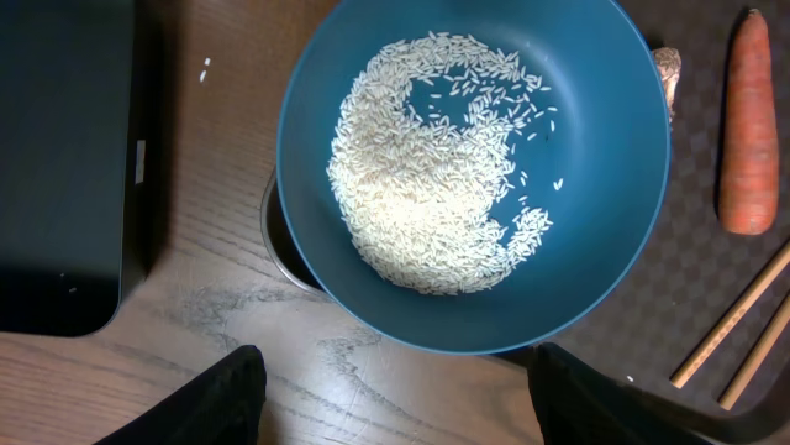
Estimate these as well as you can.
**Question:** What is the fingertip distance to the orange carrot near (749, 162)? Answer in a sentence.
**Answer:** The separation between the fingertips and the orange carrot near (749, 162) measures 268 mm.

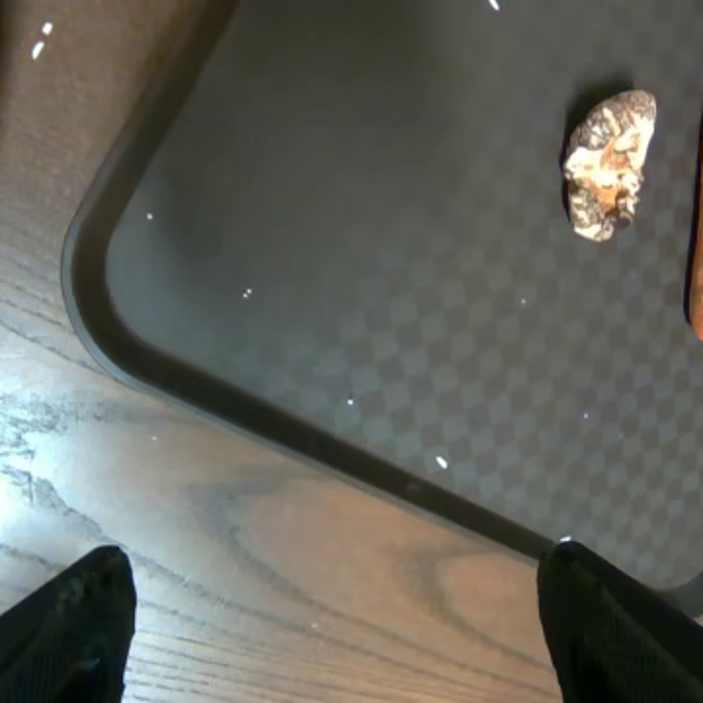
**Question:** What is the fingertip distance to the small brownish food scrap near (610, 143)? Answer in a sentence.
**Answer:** The separation between the fingertips and the small brownish food scrap near (610, 143) measures 250 mm.

